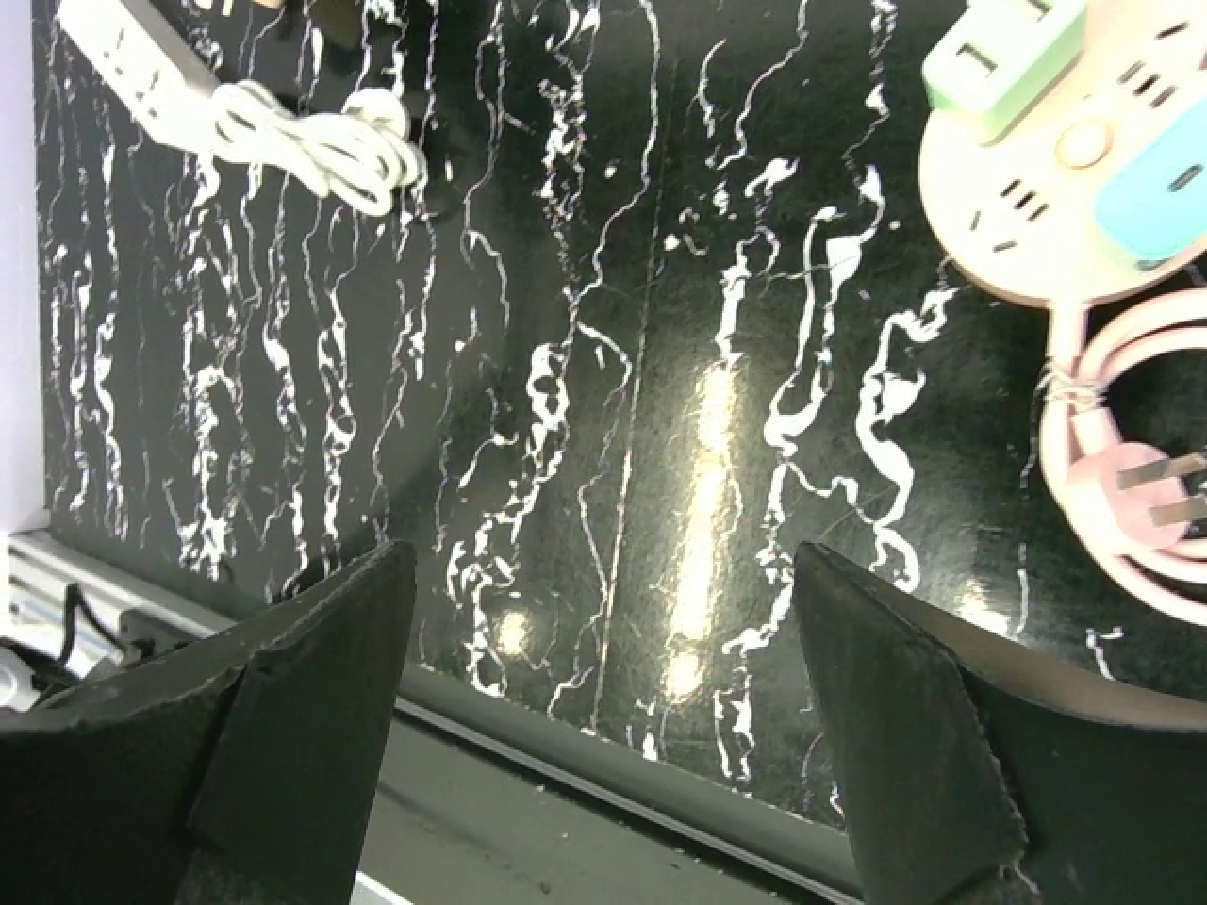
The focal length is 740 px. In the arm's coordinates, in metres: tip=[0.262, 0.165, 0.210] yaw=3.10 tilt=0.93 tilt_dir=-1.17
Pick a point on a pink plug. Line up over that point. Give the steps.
Pink plug: pixel (1147, 496)
Spot straight below the gripper: (834, 481)
Error right in the image: about 0.108 m
Error up in the image: about 0.000 m
Image right, in the arm's axes = (cos(yaw), sin(yaw)) = (cos(3.10), sin(3.10)) = (-0.999, 0.042)
Image up, in the arm's axes = (-sin(yaw), cos(yaw)) = (-0.042, -0.999)
Move = error right * image right + error up * image up = 0.108 * (-0.999, 0.042) + 0.000 * (-0.042, -0.999) = (-0.108, 0.005) m
Goal = tip + move = (0.262, 0.165) + (-0.108, 0.005) = (0.154, 0.170) m
Length of the move = sqrt((-0.108)^2 + 0.005^2) = 0.108 m
Lined up already (within 0.02 m)? 0.108 >= 0.02, so no
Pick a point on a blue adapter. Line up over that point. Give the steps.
Blue adapter: pixel (1162, 180)
Spot straight below the gripper: (834, 481)
Error right in the image: about 0.104 m
Error up in the image: about 0.090 m
Image right, in the arm's axes = (cos(yaw), sin(yaw)) = (cos(3.10), sin(3.10)) = (-0.999, 0.042)
Image up, in the arm's axes = (-sin(yaw), cos(yaw)) = (-0.042, -0.999)
Move = error right * image right + error up * image up = 0.104 * (-0.999, 0.042) + 0.090 * (-0.042, -0.999) = (-0.108, -0.086) m
Goal = tip + move = (0.262, 0.165) + (-0.108, -0.086) = (0.154, 0.079) m
Length of the move = sqrt((-0.108)^2 + (-0.086)^2) = 0.138 m
Lined up already (within 0.02 m)? 0.138 >= 0.02, so no
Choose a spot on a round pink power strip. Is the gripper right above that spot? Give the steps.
Round pink power strip: pixel (1021, 180)
Spot straight below the gripper: (834, 481)
Error right in the image: about 0.070 m
Error up in the image: about 0.107 m
Image right, in the arm's axes = (cos(yaw), sin(yaw)) = (cos(3.10), sin(3.10)) = (-0.999, 0.042)
Image up, in the arm's axes = (-sin(yaw), cos(yaw)) = (-0.042, -0.999)
Move = error right * image right + error up * image up = 0.070 * (-0.999, 0.042) + 0.107 * (-0.042, -0.999) = (-0.074, -0.104) m
Goal = tip + move = (0.262, 0.165) + (-0.074, -0.104) = (0.188, 0.061) m
Length of the move = sqrt((-0.074)^2 + (-0.104)^2) = 0.128 m
Lined up (within 0.02 m)? 0.128 >= 0.02, so no
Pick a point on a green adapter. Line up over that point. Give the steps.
Green adapter: pixel (1000, 48)
Spot straight below the gripper: (834, 481)
Error right in the image: about 0.066 m
Error up in the image: about 0.133 m
Image right, in the arm's axes = (cos(yaw), sin(yaw)) = (cos(3.10), sin(3.10)) = (-0.999, 0.042)
Image up, in the arm's axes = (-sin(yaw), cos(yaw)) = (-0.042, -0.999)
Move = error right * image right + error up * image up = 0.066 * (-0.999, 0.042) + 0.133 * (-0.042, -0.999) = (-0.072, -0.130) m
Goal = tip + move = (0.262, 0.165) + (-0.072, -0.130) = (0.190, 0.035) m
Length of the move = sqrt((-0.072)^2 + (-0.130)^2) = 0.149 m
Lined up already (within 0.02 m)? 0.149 >= 0.02, so no
